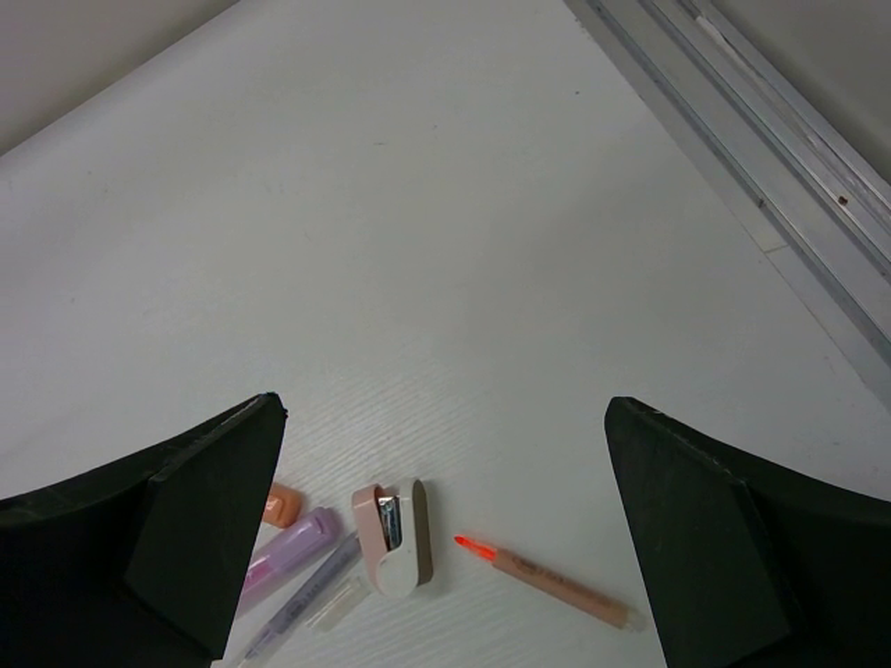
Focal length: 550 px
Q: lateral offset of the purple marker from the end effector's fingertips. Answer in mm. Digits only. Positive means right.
-91
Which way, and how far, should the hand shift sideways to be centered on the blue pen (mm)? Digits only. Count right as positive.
-104
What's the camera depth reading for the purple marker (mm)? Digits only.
336
